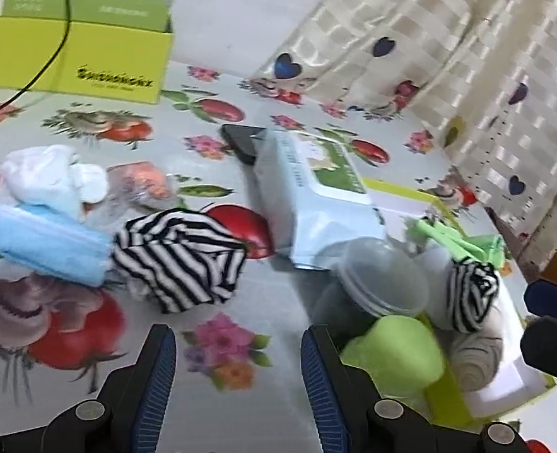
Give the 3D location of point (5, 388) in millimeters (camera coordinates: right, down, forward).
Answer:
(-141, 86, 153)

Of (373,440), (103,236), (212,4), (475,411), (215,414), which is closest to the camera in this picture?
(373,440)

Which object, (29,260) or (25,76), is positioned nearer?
(29,260)

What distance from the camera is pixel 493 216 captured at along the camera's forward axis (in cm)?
77.3

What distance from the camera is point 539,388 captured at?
289mm

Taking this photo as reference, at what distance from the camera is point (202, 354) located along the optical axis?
0.732 ft

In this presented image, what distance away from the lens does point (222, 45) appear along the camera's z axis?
1.961 feet

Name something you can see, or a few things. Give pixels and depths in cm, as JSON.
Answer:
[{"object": "curtain", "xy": [521, 4], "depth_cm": 55.9}, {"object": "black-and-white striped sock ball", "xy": [181, 267], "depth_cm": 23.5}, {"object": "blue cloth", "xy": [45, 243], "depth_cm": 21.0}, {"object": "white cloth", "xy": [52, 177], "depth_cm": 22.2}]

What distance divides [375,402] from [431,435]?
0.016 meters

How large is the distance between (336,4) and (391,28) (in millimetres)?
97

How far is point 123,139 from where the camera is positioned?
36.9 centimetres

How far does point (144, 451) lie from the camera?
70mm

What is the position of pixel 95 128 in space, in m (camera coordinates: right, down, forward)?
(-0.190, -0.106, 0.368)

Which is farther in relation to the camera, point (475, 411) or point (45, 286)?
point (475, 411)

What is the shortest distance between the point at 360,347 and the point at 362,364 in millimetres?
10

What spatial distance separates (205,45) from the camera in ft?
1.942

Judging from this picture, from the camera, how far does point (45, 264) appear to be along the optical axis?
0.694 feet

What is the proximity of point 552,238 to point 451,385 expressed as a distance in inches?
35.08
